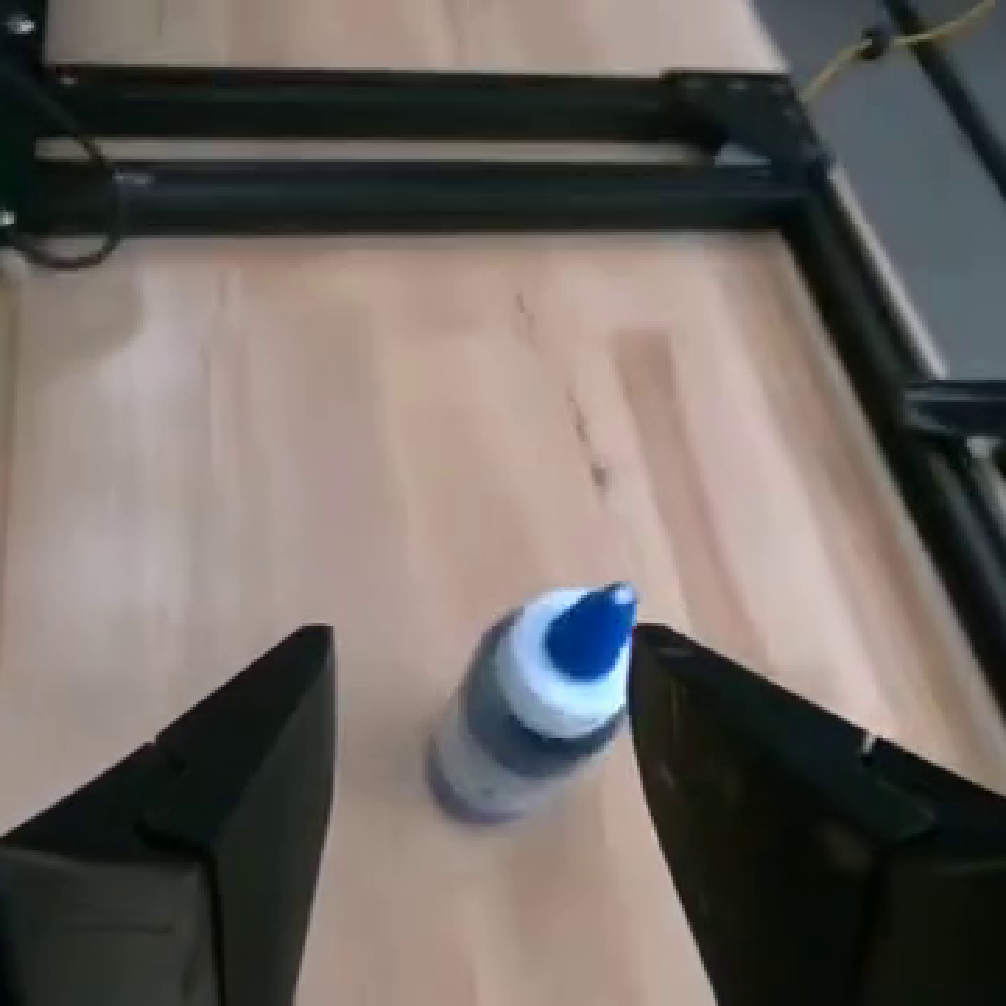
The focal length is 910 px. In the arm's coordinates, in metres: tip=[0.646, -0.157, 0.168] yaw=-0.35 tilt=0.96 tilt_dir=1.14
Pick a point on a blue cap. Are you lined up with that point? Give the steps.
Blue cap: pixel (591, 635)
Spot straight below the gripper: (383, 906)
Gap right in the image: about 0.030 m
Gap up in the image: about 0.030 m
Image right, in the arm's axes = (cos(yaw), sin(yaw)) = (cos(-0.35), sin(-0.35)) = (0.939, -0.343)
Image up, in the arm's axes = (-sin(yaw), cos(yaw)) = (0.343, 0.939)
Move = gap right * image right + gap up * image up = 0.030 * (0.939, -0.343) + 0.030 * (0.343, 0.939) = (0.038, 0.018) m
Target = tip + move = (0.646, -0.157) + (0.038, 0.018) = (0.684, -0.139) m
Distance to move = sqrt(0.038^2 + 0.018^2) = 0.042 m
Lined up (within 0.02 m)? 0.042 >= 0.02, so no
